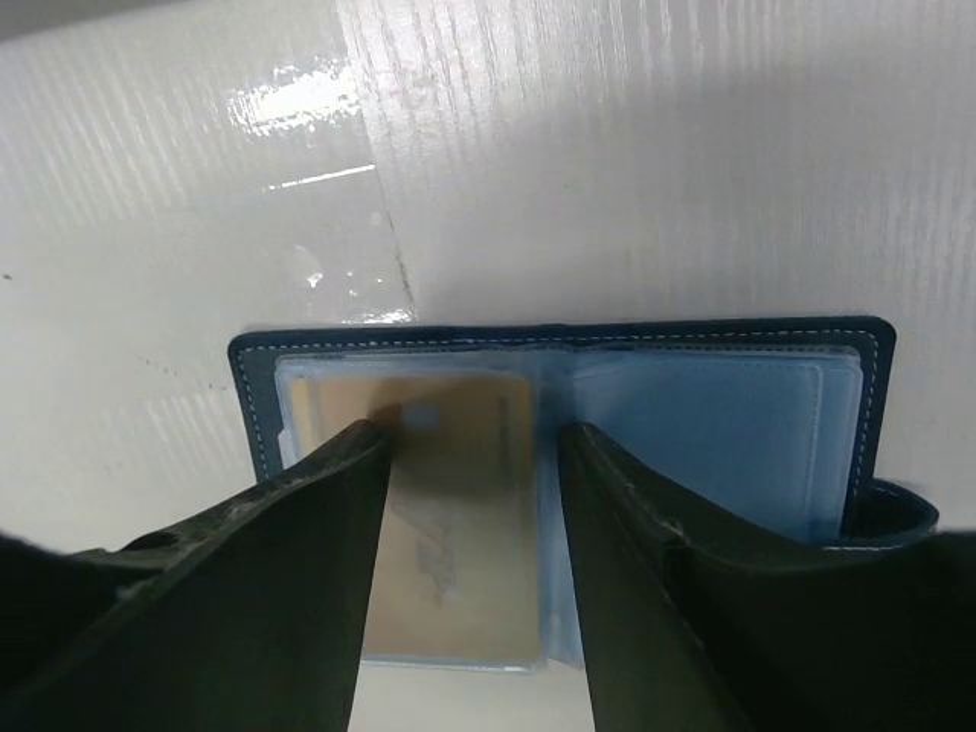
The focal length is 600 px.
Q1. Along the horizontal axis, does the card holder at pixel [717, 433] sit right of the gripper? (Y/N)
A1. Y

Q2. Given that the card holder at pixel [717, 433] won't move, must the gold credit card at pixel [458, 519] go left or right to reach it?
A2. Right

